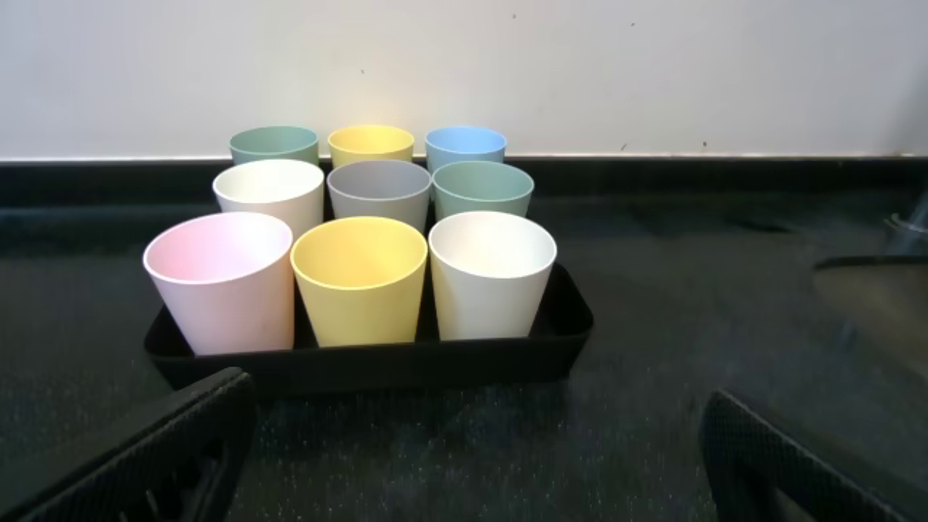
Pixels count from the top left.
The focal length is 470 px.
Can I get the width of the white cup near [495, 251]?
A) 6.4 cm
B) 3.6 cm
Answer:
A)
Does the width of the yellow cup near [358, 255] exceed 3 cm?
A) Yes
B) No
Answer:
A)
